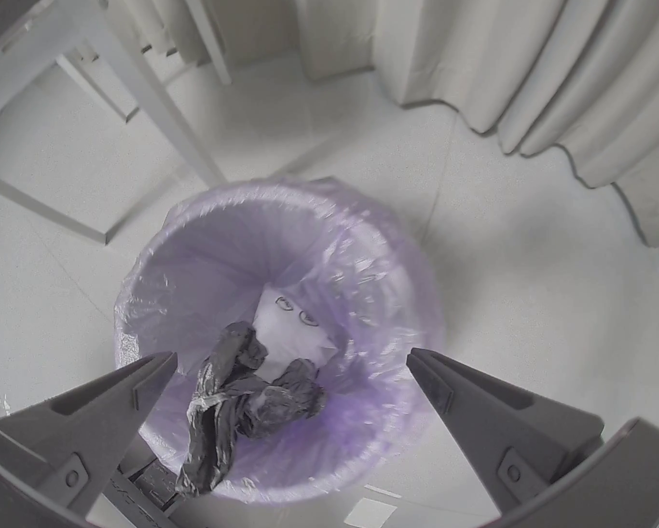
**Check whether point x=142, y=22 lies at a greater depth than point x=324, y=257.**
yes

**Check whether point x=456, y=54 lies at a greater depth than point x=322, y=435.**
yes

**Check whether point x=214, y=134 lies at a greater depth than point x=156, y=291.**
yes

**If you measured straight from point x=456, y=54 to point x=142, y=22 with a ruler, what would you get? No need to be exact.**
35 inches

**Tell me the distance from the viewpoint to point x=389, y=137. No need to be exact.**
17 inches

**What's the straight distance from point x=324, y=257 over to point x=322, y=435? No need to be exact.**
5 inches

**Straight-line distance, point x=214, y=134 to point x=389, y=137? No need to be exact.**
15 inches

